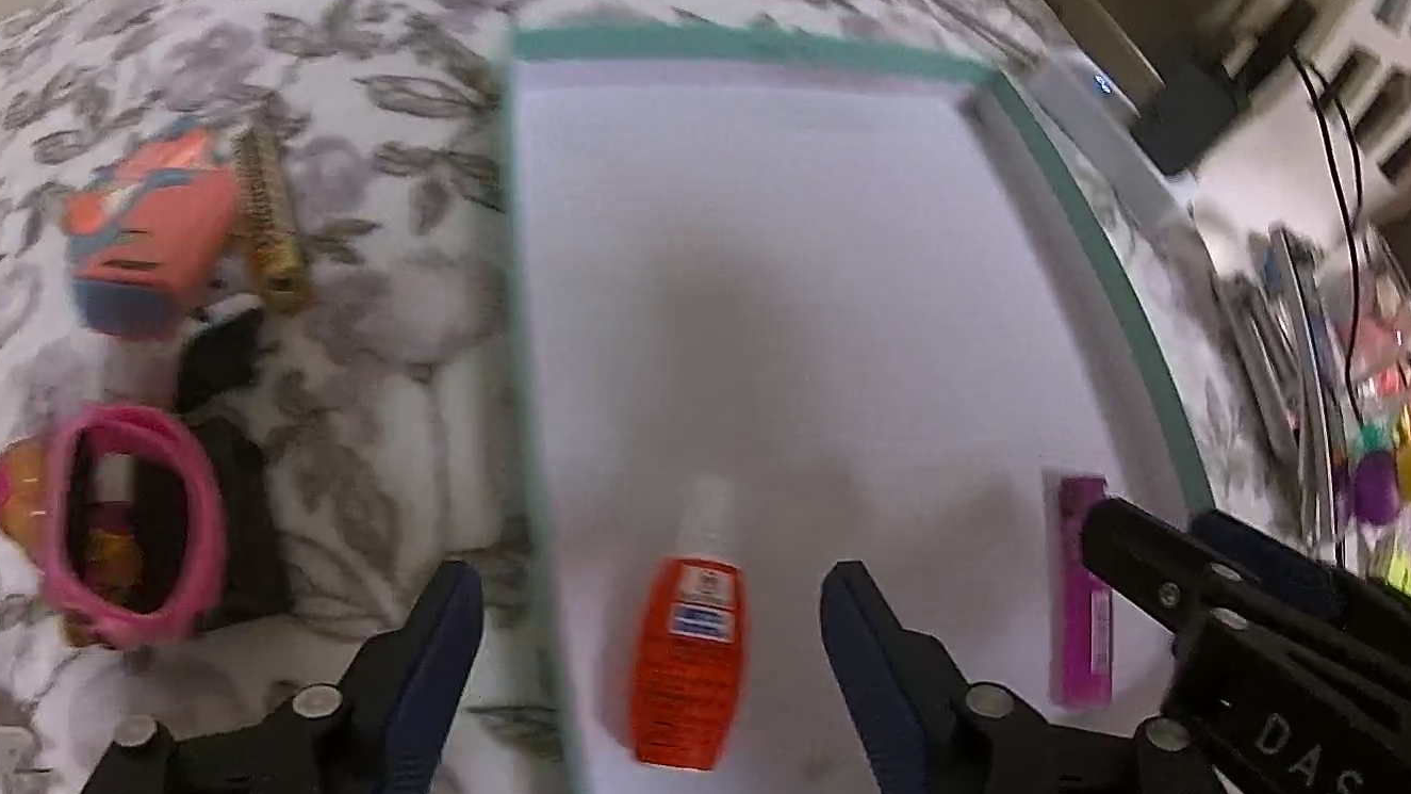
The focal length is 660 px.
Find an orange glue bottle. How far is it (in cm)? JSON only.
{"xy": [687, 652], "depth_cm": 14.5}
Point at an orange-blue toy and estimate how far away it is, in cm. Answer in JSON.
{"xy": [150, 237], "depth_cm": 13.8}
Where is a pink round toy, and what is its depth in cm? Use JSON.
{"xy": [127, 525], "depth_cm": 12.9}
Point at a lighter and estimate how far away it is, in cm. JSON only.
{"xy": [1082, 600], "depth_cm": 17.2}
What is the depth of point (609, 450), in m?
0.185
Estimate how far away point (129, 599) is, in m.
0.119
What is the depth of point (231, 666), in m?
0.148
